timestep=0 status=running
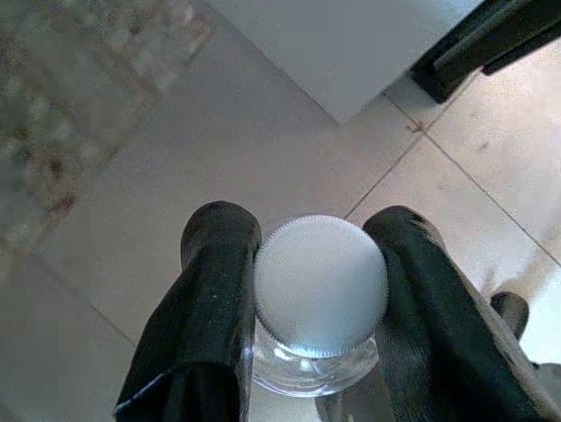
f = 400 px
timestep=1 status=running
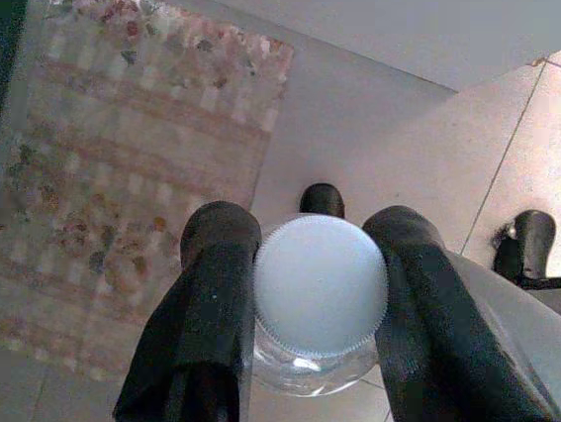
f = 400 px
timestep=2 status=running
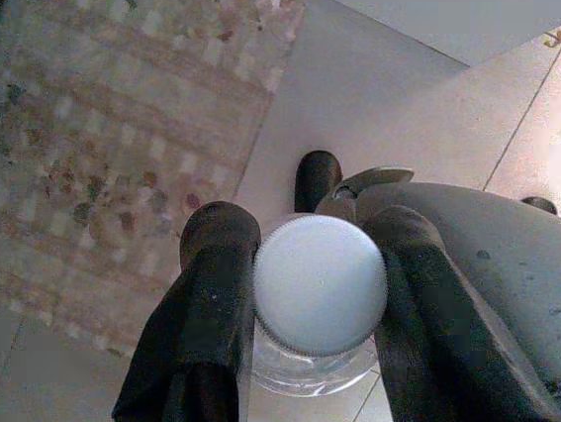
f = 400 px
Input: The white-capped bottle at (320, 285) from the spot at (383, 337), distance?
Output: 2 centimetres.
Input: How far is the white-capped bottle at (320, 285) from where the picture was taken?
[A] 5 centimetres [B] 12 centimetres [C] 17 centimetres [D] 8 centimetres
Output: [D] 8 centimetres
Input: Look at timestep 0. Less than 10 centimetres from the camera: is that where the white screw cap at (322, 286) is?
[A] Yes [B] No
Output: [A] Yes
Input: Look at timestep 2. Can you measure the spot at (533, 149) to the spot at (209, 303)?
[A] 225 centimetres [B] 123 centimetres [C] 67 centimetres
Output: [C] 67 centimetres
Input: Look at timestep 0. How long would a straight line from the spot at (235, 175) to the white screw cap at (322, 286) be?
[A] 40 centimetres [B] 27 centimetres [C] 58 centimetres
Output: [C] 58 centimetres
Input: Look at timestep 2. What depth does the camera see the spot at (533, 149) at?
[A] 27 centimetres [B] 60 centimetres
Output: [B] 60 centimetres
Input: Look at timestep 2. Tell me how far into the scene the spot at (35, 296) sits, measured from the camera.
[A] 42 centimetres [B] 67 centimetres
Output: [B] 67 centimetres
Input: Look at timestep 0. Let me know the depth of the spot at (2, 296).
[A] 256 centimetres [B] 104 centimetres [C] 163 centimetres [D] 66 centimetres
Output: [D] 66 centimetres
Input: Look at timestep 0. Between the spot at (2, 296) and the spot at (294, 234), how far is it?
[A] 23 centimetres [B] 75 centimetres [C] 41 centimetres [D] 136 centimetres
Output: [B] 75 centimetres
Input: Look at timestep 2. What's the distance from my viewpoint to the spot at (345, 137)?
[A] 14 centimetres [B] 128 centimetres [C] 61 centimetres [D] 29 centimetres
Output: [C] 61 centimetres
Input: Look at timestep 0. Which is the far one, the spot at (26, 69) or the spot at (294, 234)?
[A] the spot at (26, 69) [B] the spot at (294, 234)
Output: [A] the spot at (26, 69)
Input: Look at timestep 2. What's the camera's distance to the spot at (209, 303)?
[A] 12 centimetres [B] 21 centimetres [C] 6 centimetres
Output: [C] 6 centimetres
